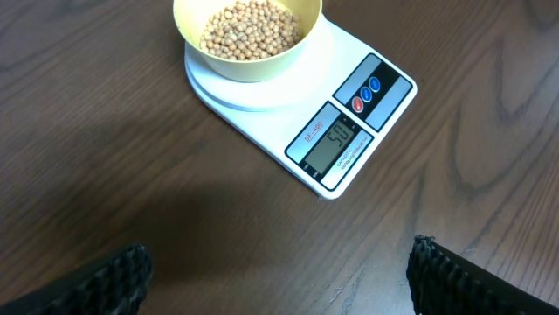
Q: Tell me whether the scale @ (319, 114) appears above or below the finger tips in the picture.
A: above
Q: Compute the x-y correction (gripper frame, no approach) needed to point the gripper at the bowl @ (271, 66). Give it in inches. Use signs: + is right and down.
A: (-0.3, -1.5)
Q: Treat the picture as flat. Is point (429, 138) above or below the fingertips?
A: above
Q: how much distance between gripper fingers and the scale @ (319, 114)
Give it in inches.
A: 7.3
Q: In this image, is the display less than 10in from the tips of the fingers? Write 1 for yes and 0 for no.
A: 1
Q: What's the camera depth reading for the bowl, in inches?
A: 8.7
